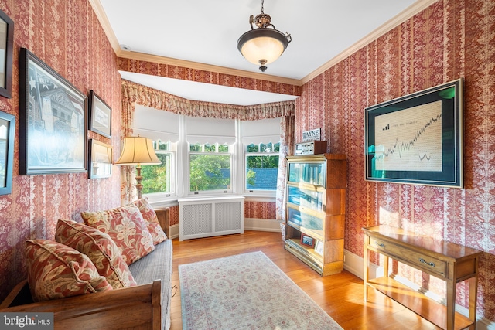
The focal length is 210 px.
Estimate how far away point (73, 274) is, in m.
0.86
